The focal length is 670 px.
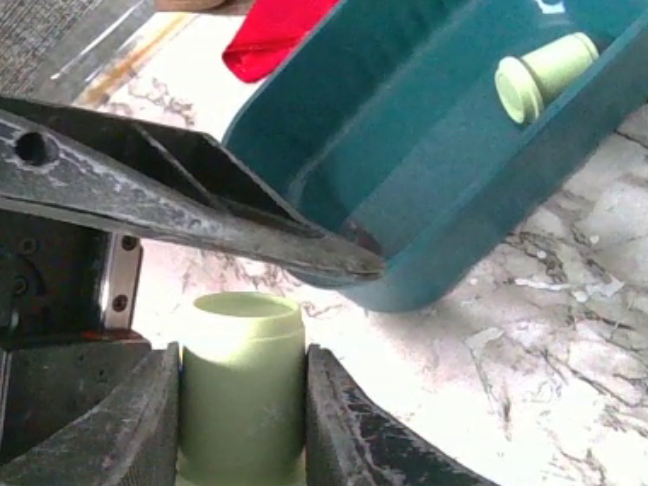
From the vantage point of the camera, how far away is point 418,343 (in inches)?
13.54

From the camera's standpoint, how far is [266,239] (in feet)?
0.482

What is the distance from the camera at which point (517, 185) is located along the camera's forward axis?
310mm

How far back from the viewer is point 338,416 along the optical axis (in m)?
0.100

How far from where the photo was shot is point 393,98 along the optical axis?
0.429 m

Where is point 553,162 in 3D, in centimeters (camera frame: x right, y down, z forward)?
(10.4, -3.6, 32.1)

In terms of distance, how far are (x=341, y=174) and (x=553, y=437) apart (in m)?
0.200

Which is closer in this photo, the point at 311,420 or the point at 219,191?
the point at 311,420

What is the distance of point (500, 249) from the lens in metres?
0.347

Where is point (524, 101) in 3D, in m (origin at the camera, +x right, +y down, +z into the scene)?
(0.098, -0.069, 0.347)

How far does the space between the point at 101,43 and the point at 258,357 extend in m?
0.555

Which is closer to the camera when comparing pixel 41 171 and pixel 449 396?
pixel 41 171

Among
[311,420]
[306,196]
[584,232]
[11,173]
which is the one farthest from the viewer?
[306,196]

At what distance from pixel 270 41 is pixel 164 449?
1.417 feet

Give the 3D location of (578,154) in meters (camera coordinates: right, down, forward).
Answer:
(0.119, -0.041, 0.332)

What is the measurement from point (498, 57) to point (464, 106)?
1.38 inches

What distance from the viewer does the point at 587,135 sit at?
32.4cm

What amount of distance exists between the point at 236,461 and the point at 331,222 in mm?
289

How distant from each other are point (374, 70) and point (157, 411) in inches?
13.89

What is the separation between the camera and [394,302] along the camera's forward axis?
1.051 feet

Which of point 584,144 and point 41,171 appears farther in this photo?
point 584,144

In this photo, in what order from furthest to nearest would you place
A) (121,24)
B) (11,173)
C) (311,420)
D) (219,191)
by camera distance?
(121,24), (219,191), (11,173), (311,420)

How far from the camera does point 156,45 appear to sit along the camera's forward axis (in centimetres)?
61.4
